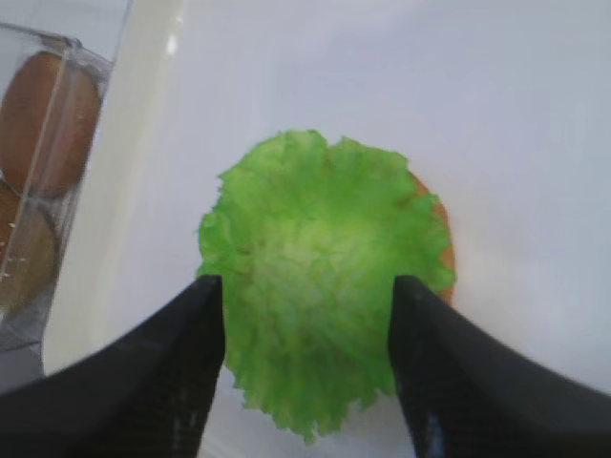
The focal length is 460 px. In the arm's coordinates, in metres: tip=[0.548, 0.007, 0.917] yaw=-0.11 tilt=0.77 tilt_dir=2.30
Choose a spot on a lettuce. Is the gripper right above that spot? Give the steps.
Lettuce: pixel (320, 277)
Spot straight below the gripper: (367, 301)
Offset right in the image ≈ -0.014 m
Offset up in the image ≈ 0.008 m
Image right, in the arm's axes = (cos(yaw), sin(yaw)) = (cos(-0.11), sin(-0.11)) = (0.994, -0.110)
Image up, in the arm's axes = (-sin(yaw), cos(yaw)) = (0.110, 0.994)
Move = offset right · image right + offset up · image up = -0.014 · (0.994, -0.110) + 0.008 · (0.110, 0.994) = (-0.013, 0.009) m
New position = tip + move = (0.548, 0.007) + (-0.013, 0.009) = (0.535, 0.016) m
Length of the move = √((-0.013)² + 0.009²) = 0.016 m
Lined up (within 0.02 m)? 0.016 < 0.02, so yes
